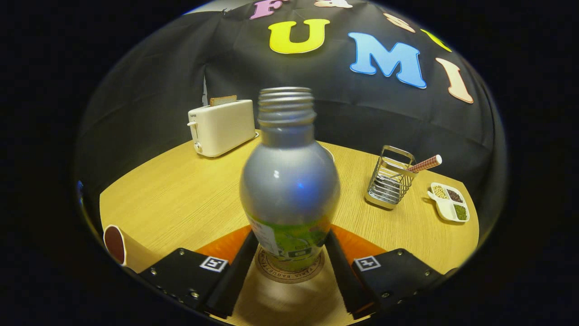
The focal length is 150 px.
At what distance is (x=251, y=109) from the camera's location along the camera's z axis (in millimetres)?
491

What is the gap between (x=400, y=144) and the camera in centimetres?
44.3

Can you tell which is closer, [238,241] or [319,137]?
[238,241]

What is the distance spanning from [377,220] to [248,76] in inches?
34.01

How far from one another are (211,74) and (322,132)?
0.902m

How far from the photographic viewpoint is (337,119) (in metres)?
0.538

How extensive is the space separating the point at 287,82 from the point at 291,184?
66.6cm

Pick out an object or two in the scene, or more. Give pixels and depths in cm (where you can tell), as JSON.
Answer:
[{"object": "cup", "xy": [118, 246]}, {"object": "wooden table", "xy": [181, 194], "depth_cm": 25.6}, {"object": "wire holder", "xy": [390, 183]}, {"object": "white toaster", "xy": [221, 127], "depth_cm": 39.2}, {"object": "round printed coaster", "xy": [289, 274], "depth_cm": 12.6}, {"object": "divided dish", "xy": [449, 201]}]

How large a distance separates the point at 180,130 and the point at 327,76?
892mm

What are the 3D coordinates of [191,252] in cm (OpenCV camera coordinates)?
(-7.0, 6.7, 6.8)

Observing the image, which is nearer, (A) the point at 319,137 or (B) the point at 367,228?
(B) the point at 367,228

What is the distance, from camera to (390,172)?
0.227m

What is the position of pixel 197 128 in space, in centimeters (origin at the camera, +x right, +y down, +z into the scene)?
(-27.5, -13.5, 35.3)

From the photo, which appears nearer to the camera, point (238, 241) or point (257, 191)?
point (257, 191)

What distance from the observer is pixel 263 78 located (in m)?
0.591

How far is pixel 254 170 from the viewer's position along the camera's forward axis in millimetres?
71

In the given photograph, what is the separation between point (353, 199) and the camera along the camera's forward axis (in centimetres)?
23.9

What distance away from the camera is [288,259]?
101mm
